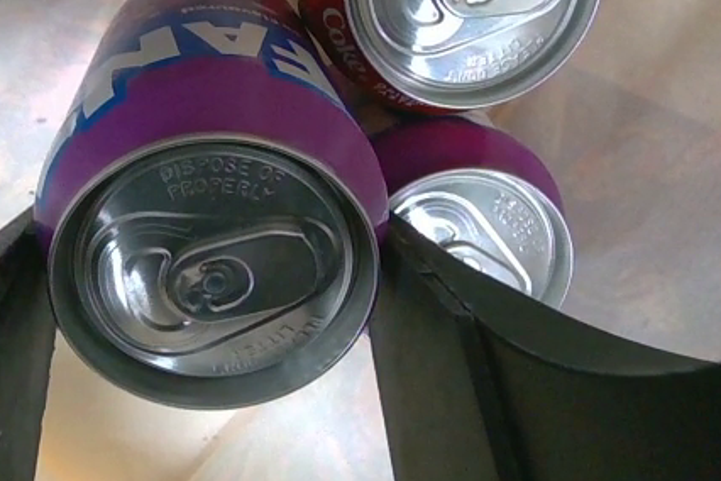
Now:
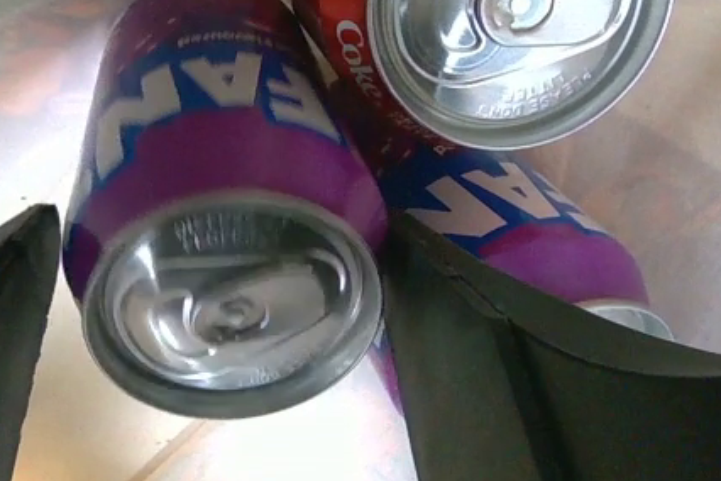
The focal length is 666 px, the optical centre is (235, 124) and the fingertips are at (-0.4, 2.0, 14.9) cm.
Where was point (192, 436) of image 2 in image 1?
[235, 428]
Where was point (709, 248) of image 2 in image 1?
[687, 189]
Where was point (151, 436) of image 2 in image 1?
[197, 432]
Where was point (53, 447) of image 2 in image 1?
[106, 445]
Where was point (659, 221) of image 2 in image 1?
[644, 172]
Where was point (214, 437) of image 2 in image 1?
[255, 428]
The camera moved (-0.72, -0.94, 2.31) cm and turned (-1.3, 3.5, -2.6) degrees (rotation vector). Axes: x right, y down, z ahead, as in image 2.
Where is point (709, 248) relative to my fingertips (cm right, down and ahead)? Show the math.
Same point in image 1: (687, 189)
Lens distortion: small
Corrected for the turn = (687, 189) rotated by (1.3, -3.5, 2.6) degrees = (626, 190)
Disparity in x = 626 - 709 = -83 px
Pixels from centre = 626 - 235 = 391 px
Depth = (focal length × move right - pixels from centre × move ahead) / disparity = (666 × (-0.72) - 391 × 2.31) / (-83) = (-479.52 - 903.21) / (-83) = -1382.73 / (-83) = 16.7 cm
Right of the camera ≈ 12.1 cm
Down from the camera ≈ 3.1 cm
Offset = (right, down, depth) - fingertips = (12.1, 3.1, 16.7) - (-0.4, 2.0, 14.9) = (12.5, 1.1, 1.8) cm
Would the fingertips close on that exact spot? no
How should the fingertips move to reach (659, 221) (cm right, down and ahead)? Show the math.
Same point in image 1: (644, 172)
Lens distortion: small
Corrected for the turn = (644, 172) rotated by (1.3, -3.5, 2.6) degrees = (587, 172)
Disparity in x = 587 - 659 = -72 px
Pixels from centre = 587 - 235 = 352 px
Depth = (focal length × move right - pixels from centre × move ahead) / disparity = (666 × (-0.72) - 352 × 2.31) / (-72) = (-479.52 - 813.12) / (-72) = -1292.64 / (-72) = 18.0 cm
Right of the camera ≈ 11.7 cm
Down from the camera ≈ 2.6 cm
Offset = (right, down, depth) - fingertips = (11.7, 2.6, 18.0) - (-0.4, 2.0, 14.9) = (12.1, 0.6, 3.1) cm
Would the fingertips close on that exact spot? no
